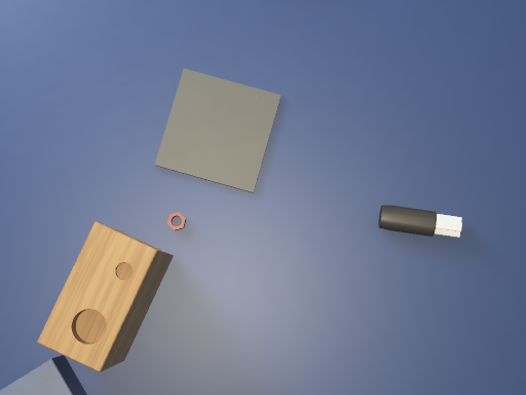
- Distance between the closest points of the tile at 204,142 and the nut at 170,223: 2 cm
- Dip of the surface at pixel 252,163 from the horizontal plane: 0 deg
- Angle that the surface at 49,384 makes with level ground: 0 deg
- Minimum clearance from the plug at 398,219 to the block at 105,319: 12 cm
